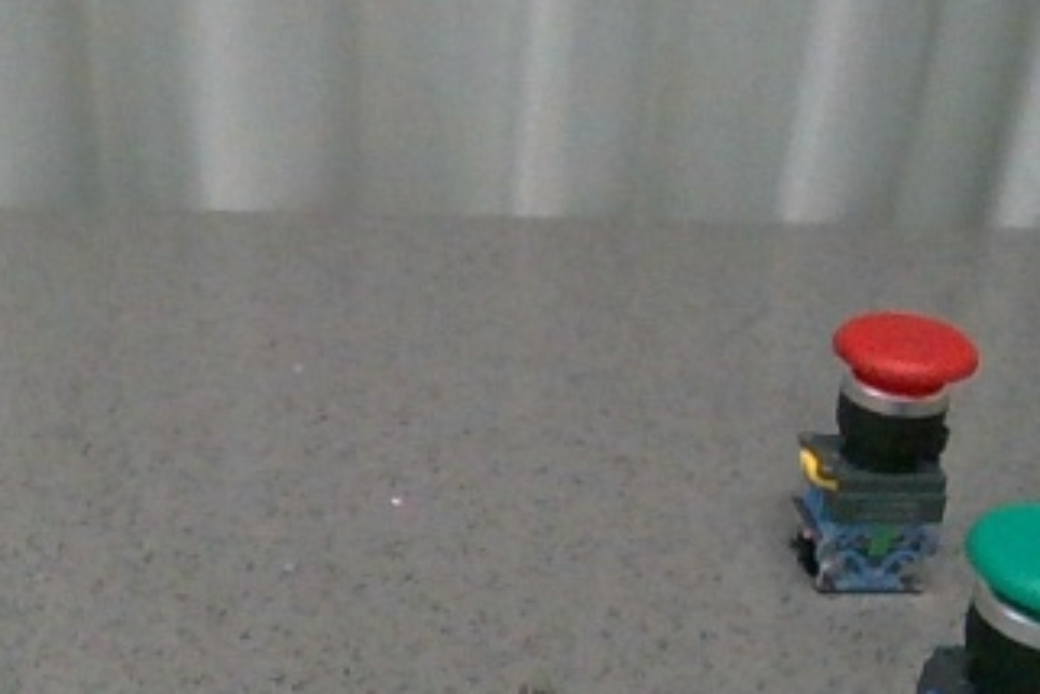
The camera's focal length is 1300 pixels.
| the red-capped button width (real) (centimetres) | 3.5 |
